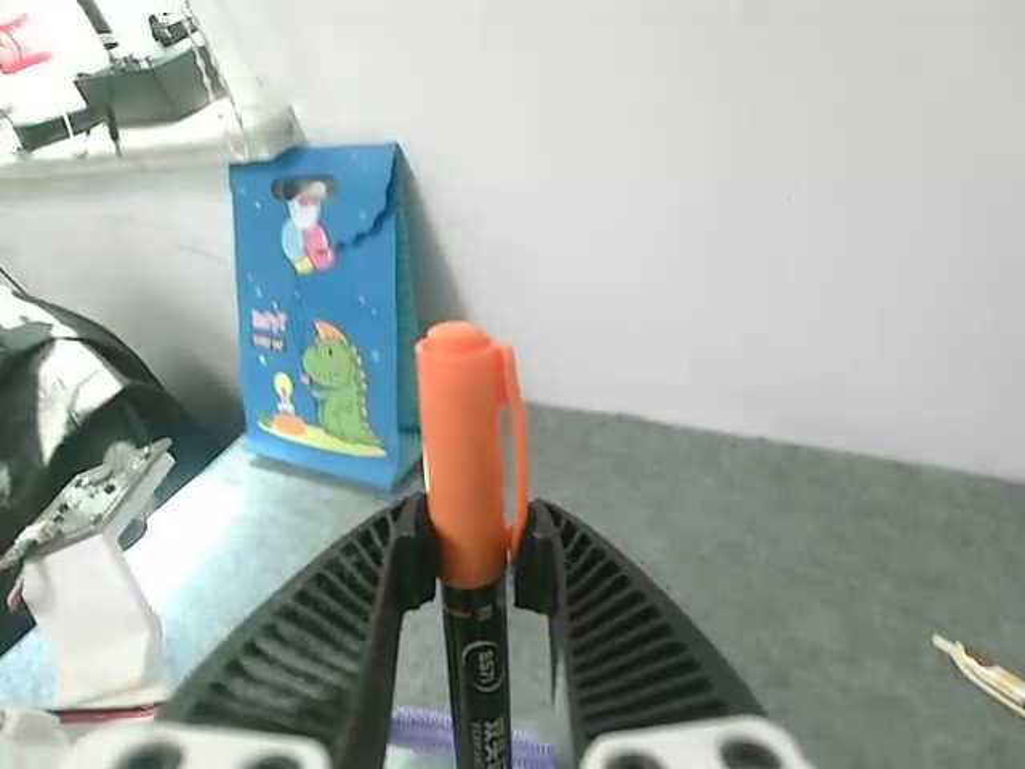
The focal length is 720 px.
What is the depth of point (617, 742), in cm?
7.4
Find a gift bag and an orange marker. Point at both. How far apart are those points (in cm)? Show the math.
Gift bag: at (329, 313), depth: about 60.0 cm
Orange marker: at (468, 434), depth: about 11.0 cm
Difference across the image: about 17.1 cm
Depth difference = 60.0 - 11.0 = 49.0 cm
Distance = sqrt(difference across the image^2 + depth difference^2) = sqrt(17.1^2 + 49.0^2) = 51.9 cm
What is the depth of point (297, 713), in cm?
7.9
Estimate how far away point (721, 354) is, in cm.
51.8
